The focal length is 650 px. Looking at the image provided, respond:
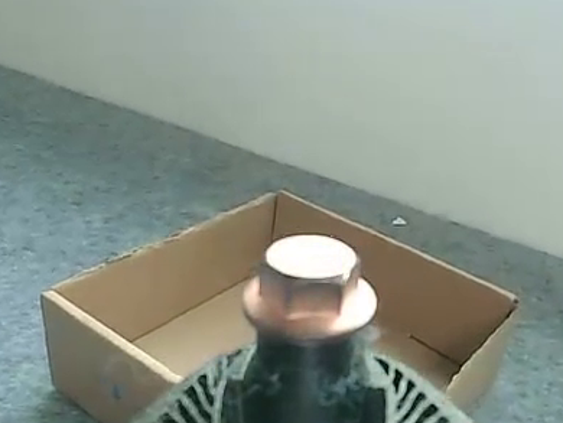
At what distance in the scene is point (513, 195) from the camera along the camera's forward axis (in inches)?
17.77

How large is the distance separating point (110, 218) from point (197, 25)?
19.2 cm

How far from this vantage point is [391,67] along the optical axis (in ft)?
1.532

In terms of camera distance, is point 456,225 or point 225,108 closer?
point 456,225

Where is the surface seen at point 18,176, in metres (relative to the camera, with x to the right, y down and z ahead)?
(-0.182, -0.024, 0.476)

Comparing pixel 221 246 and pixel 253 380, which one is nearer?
pixel 253 380

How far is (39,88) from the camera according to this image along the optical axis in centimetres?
63.2

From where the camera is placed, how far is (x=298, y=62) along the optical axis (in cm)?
50.6

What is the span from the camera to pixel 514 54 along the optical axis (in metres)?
0.420

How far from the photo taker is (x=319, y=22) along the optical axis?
19.10 inches

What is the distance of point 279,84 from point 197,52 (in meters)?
0.080

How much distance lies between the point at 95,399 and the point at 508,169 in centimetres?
31.1

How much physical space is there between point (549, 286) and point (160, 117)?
0.362 m

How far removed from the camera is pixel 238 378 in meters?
0.107

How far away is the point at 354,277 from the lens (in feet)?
0.313

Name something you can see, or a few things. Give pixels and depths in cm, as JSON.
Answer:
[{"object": "copper bolt", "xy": [306, 292], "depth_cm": 9.2}, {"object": "box", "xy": [126, 298], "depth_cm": 31.1}, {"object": "pale wall", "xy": [518, 62], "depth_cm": 42.0}]

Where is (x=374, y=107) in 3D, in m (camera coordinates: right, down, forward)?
(0.069, -0.078, 0.485)

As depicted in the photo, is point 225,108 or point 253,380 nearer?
point 253,380
